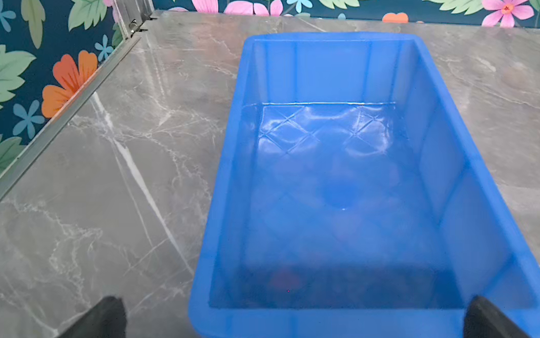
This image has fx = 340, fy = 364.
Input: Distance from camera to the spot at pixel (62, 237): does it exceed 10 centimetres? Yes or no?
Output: Yes
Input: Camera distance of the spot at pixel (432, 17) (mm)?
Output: 407
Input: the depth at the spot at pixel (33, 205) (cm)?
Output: 25.9
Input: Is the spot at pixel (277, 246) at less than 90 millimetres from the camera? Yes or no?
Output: No
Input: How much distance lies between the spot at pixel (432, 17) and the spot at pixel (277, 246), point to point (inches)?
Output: 14.2
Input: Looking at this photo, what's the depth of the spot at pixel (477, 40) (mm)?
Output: 348
